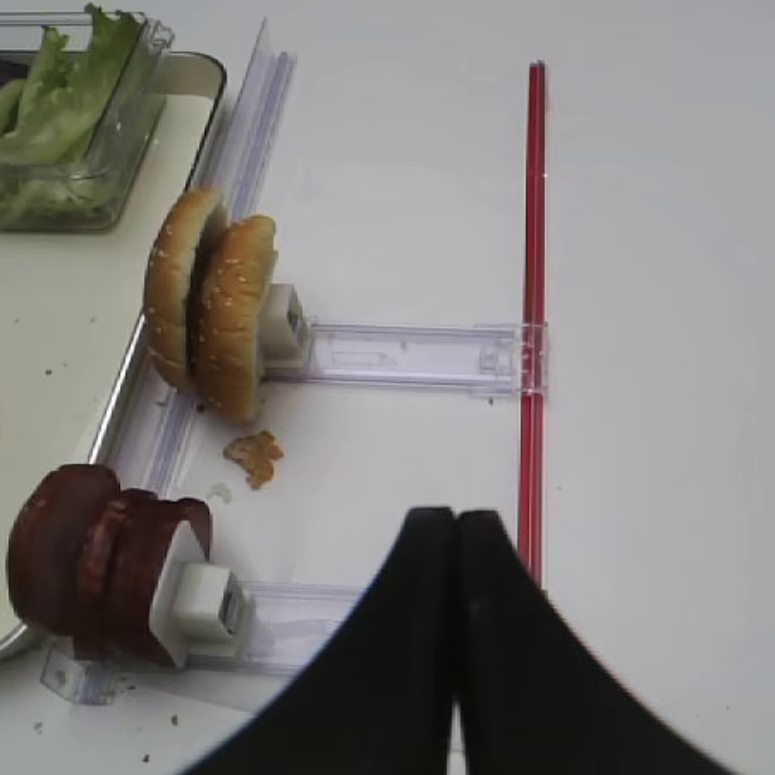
**Question:** Current distance from fingertips to the red strip seen at x=530, y=514?
[A] 22.6 centimetres [B] 49.5 centimetres [C] 10.3 centimetres [D] 4.7 centimetres
**Answer:** A

